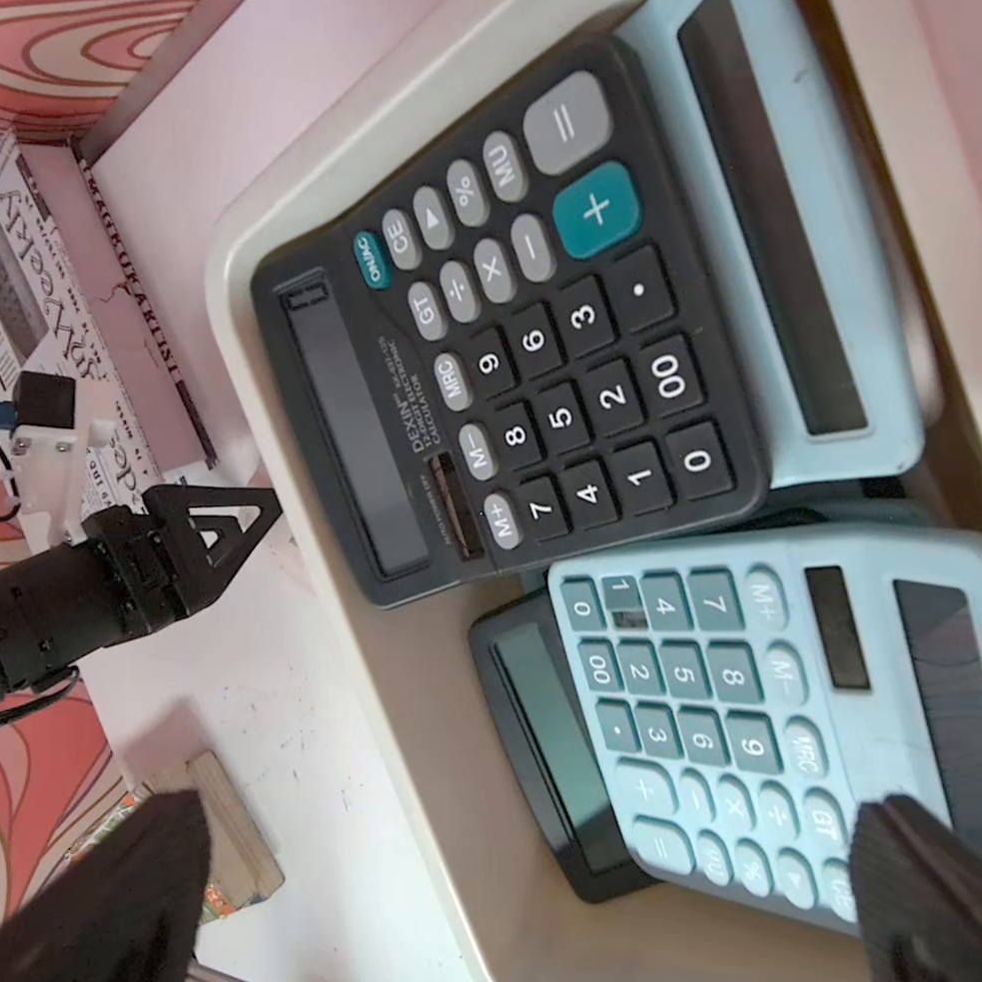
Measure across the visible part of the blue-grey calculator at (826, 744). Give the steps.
True span ≈ 11.6 cm
Endpoints: (801, 527), (849, 932)
Span in the image = √((849 − 801)² + (932 − 527)²) = 408 px
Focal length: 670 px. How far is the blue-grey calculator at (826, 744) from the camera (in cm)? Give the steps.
Distance = focal length × true span ÷ span in the image = 670 × 11.6 ÷ 408 = 19.0 cm
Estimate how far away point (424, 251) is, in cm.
20.5
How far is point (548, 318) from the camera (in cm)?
19.0
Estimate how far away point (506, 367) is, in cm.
20.0
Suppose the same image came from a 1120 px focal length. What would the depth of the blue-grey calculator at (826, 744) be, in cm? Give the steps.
Distance = focal length × true span ÷ span in the image = 1120 × 11.6 ÷ 408 = 31.8 cm
